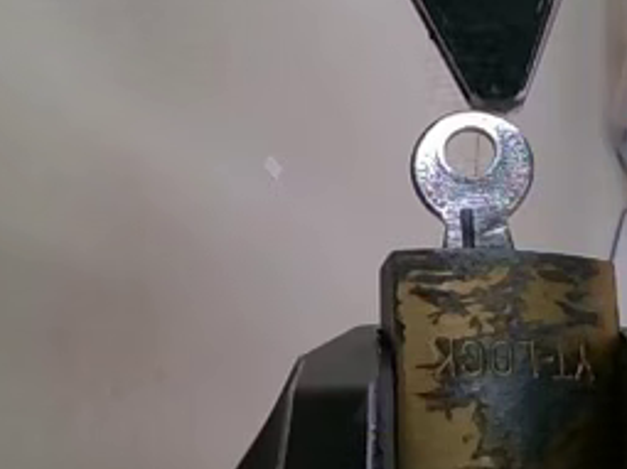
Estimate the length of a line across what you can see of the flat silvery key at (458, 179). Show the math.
Real size ≈ 1.4 cm
Opposite edges: (411, 179), (532, 179)
Apparent size = 532 - 411 = 121 px
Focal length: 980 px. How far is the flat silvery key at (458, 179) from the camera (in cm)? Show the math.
Depth = focal length · real size / apparent size = 980 · 1.4 / 121 = 11.3 cm
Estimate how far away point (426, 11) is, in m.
0.106
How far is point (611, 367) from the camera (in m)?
0.095
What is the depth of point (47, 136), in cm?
18.2
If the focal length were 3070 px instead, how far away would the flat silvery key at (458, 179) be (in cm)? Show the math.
Depth = focal length · real size / apparent size = 3070 · 1.4 / 121 = 35.5 cm
